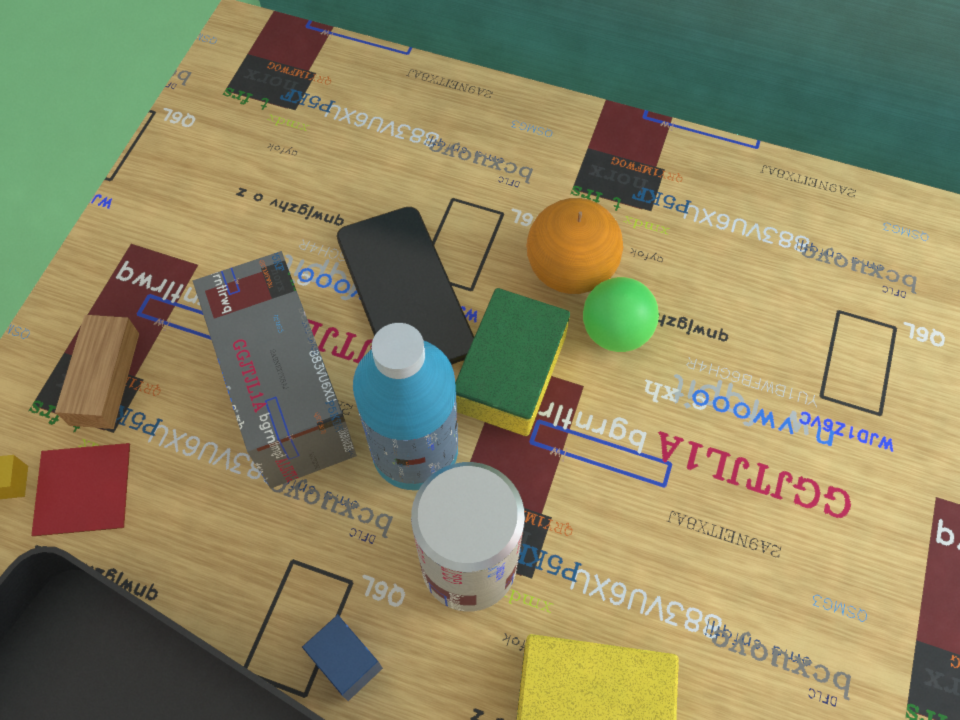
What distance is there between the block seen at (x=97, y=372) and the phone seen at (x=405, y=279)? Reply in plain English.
Approximately 24.0 cm.
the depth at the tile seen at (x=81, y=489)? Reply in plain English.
It's 66.7 cm away.
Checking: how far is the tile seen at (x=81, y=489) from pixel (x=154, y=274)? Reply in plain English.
I'd say 18.3 cm.
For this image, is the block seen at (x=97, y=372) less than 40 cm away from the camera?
no
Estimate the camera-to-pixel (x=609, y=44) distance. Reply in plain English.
Close to 86.8 cm.
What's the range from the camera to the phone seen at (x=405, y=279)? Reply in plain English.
It's 73.9 cm away.
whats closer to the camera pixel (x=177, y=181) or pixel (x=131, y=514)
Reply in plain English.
Pixel (x=131, y=514) is in front.
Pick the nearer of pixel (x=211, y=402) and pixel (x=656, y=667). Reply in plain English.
It looks like pixel (x=656, y=667) is nearer.
